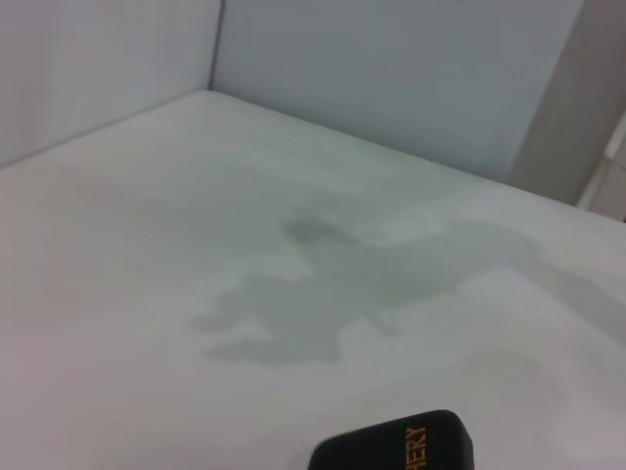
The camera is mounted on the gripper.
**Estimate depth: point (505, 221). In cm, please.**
~59.5 centimetres

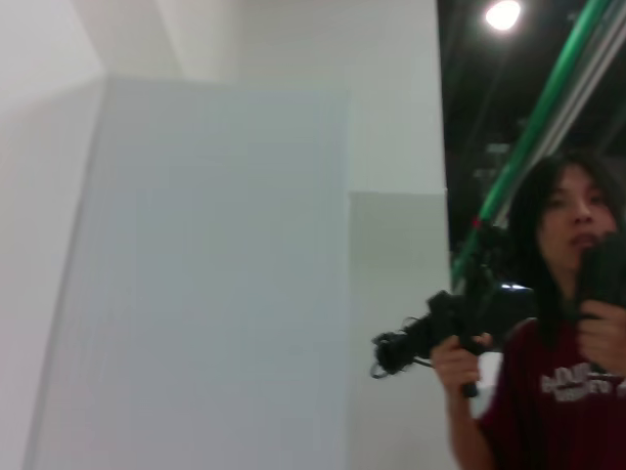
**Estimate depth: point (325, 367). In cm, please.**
~83.5 centimetres

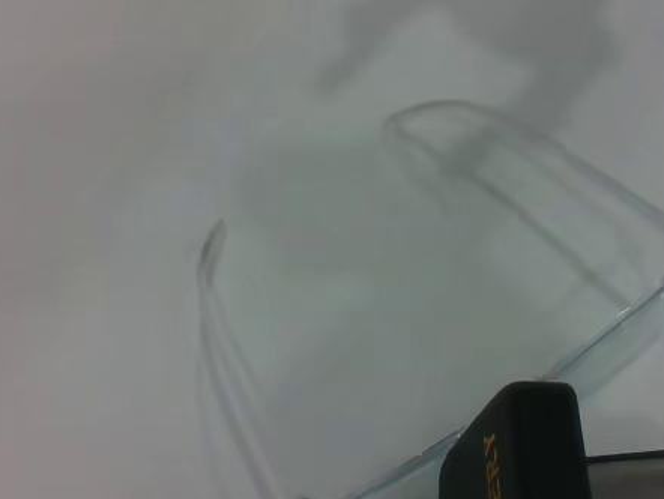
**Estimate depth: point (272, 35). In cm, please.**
~41.7 centimetres

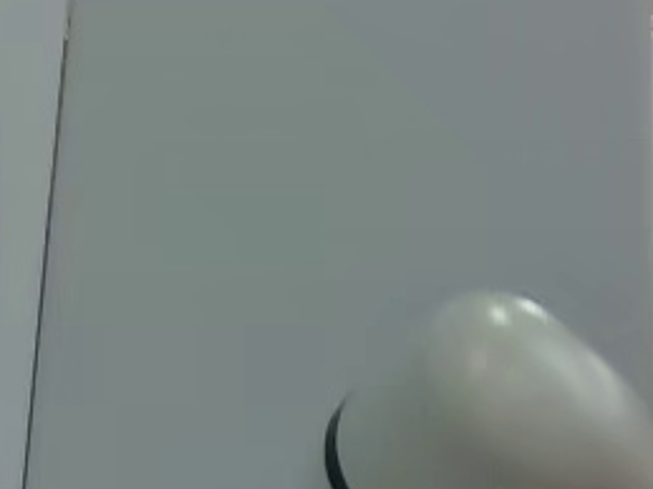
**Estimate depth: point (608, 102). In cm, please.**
~100.7 centimetres

